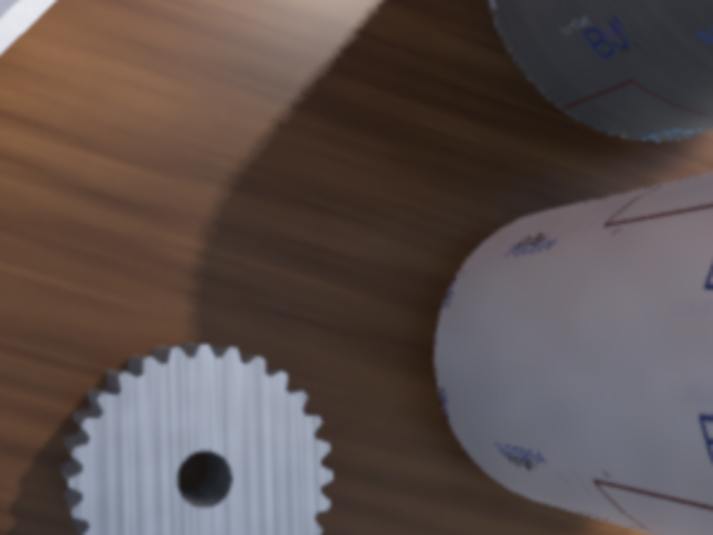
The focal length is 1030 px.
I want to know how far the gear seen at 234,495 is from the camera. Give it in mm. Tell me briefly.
I'd say 156 millimetres.

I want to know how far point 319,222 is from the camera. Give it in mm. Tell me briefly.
I'd say 182 millimetres.

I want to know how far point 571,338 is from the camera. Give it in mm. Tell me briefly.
I'd say 143 millimetres.

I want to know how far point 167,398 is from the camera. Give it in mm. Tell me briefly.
I'd say 153 millimetres.

